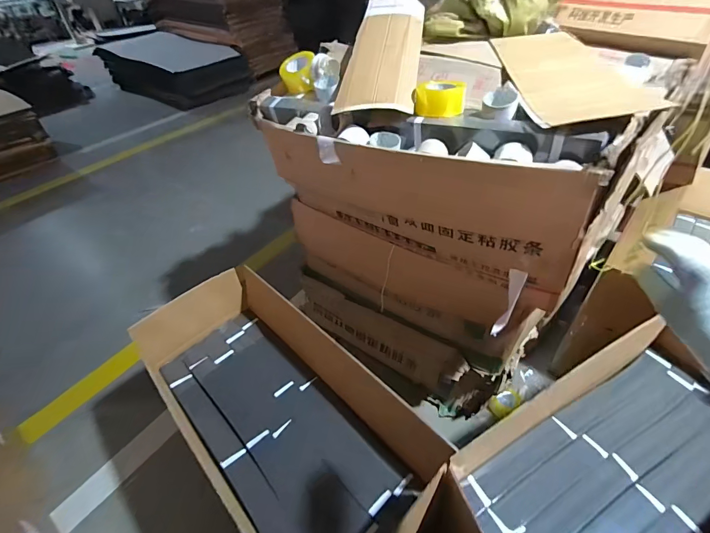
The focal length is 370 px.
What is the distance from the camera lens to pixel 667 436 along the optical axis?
3.576 feet

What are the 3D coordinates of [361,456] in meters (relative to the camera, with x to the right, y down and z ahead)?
(0.020, 0.577, 1.123)

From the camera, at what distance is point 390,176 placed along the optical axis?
1004 mm

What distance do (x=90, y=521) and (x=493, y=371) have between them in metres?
1.709

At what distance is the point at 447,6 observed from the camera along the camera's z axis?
1187 millimetres

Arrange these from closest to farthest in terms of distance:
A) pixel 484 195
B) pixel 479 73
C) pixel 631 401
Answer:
pixel 484 195 < pixel 479 73 < pixel 631 401

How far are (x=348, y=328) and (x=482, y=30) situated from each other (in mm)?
1333

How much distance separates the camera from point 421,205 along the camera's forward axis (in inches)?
40.54

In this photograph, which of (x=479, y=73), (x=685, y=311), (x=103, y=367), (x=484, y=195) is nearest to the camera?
(x=685, y=311)

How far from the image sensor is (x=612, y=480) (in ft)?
3.403

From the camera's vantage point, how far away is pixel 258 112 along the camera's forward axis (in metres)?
1.209

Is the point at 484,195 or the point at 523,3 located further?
the point at 523,3

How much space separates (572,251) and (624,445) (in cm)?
68.0

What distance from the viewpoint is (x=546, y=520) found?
3.204 feet

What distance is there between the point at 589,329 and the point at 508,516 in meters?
0.889

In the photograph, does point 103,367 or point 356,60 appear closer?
point 356,60

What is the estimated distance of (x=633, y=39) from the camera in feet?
4.037

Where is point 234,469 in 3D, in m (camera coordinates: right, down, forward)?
(-0.363, 0.613, 1.113)

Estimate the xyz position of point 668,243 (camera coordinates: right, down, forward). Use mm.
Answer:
(351, -25, 414)

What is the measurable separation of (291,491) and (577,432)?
889mm

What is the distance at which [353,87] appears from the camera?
3.297ft

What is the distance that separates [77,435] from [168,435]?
1.425 feet
